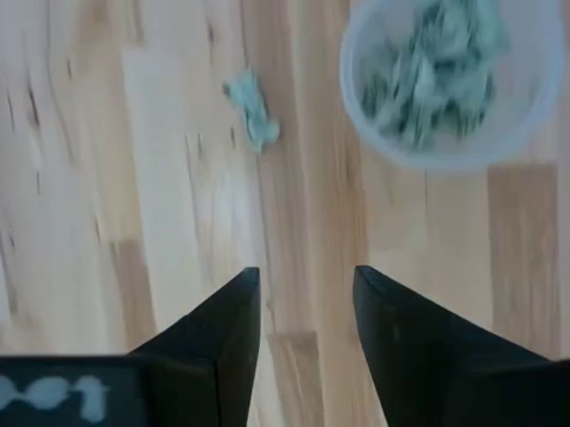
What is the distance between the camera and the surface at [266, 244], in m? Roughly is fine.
0.30
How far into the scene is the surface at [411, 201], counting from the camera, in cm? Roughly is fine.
28
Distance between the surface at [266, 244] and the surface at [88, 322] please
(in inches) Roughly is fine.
7
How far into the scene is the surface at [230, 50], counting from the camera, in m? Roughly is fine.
0.29
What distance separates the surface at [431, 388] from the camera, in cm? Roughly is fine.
7
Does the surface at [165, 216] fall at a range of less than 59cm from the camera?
Yes.
